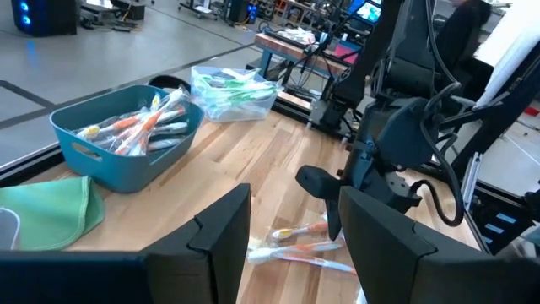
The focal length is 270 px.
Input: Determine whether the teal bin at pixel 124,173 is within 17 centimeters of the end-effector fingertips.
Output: no
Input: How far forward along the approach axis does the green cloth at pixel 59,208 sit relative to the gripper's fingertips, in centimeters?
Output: approx. 17.9 centimeters
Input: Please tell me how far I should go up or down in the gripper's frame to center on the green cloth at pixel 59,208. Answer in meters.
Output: down 0.112 meters
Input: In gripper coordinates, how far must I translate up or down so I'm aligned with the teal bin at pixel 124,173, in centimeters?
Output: down 9.2 centimeters
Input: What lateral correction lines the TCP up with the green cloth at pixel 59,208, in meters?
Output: left 0.260 meters
